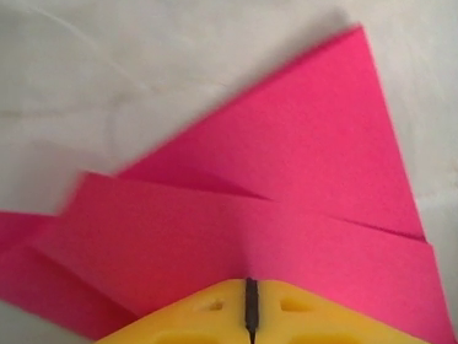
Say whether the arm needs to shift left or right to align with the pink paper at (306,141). Right
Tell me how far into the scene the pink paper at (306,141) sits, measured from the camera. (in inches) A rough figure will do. 4 inches
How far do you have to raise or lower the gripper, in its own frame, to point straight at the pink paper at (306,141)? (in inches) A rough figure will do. 1 inch up
